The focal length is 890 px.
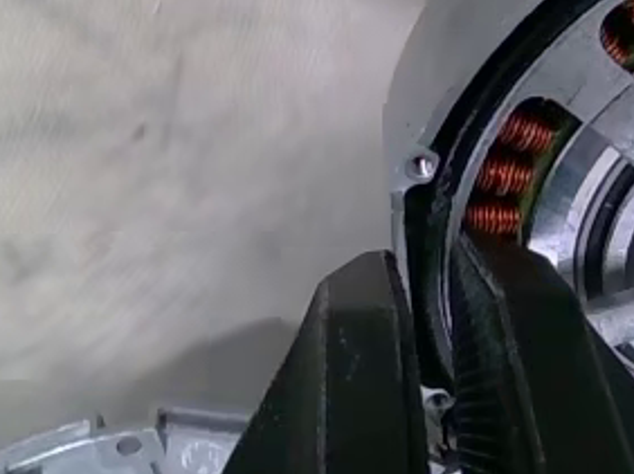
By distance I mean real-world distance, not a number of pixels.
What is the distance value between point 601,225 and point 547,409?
0.033 meters

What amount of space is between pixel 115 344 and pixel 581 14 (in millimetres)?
93

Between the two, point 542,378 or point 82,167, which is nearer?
point 542,378

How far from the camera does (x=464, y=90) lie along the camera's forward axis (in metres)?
0.087

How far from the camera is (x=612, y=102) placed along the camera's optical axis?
0.084m

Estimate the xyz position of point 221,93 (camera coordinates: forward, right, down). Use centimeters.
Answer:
(13.0, -1.4, -2.1)

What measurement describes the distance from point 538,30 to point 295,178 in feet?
0.195

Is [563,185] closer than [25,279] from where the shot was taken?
Yes

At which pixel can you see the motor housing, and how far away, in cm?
[533,10], 8.2 cm

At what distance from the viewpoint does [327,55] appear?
12.9 centimetres

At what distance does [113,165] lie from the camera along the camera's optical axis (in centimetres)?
13.3

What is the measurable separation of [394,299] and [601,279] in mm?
28

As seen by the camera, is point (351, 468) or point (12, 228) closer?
point (351, 468)

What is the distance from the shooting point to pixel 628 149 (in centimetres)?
8.7

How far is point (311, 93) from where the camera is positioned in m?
0.131

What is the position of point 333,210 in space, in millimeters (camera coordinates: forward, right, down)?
(138, 3, -4)

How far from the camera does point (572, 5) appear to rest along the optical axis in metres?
0.080

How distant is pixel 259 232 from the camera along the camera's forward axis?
0.138 meters
